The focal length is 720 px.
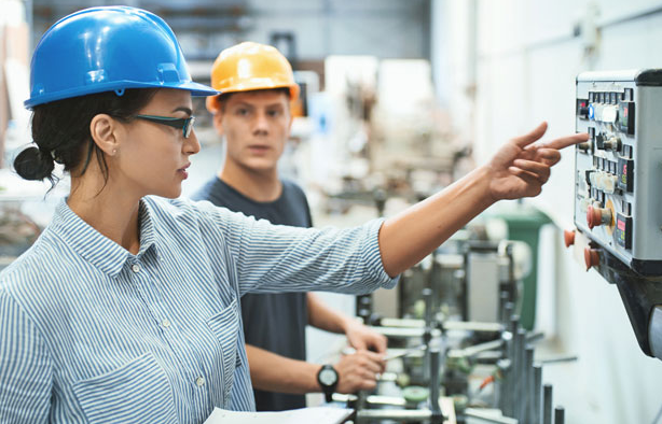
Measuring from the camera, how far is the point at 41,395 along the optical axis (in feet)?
3.51

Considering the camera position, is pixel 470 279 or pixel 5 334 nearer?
pixel 5 334

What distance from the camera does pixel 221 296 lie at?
1435 millimetres

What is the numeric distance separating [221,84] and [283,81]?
0.60ft

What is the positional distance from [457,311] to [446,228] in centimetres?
218

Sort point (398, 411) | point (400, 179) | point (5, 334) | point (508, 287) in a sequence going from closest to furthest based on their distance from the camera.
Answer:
1. point (5, 334)
2. point (398, 411)
3. point (508, 287)
4. point (400, 179)

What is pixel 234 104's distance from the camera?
215 centimetres

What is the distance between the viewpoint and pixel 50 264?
114 centimetres

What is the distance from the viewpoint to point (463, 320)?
3.26m

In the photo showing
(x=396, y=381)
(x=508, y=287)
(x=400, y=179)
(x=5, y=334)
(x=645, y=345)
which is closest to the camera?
(x=5, y=334)

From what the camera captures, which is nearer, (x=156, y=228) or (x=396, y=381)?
(x=156, y=228)

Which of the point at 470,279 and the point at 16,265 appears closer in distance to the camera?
the point at 16,265

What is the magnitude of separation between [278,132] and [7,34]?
17.6 feet

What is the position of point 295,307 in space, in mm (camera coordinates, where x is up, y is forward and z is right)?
(-267, 2002, -98)

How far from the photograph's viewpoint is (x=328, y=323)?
2.14m

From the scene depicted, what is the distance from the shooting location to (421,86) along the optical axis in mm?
10510

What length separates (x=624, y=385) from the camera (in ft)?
9.44

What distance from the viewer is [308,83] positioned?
9451 millimetres

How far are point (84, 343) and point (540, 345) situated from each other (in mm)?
3623

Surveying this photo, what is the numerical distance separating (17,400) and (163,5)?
1473 cm

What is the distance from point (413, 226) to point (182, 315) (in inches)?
18.4

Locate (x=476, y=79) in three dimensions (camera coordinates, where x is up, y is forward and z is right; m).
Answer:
(1.51, 8.16, 1.65)

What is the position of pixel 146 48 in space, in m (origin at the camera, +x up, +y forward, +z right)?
(0.28, 1.24, -0.32)
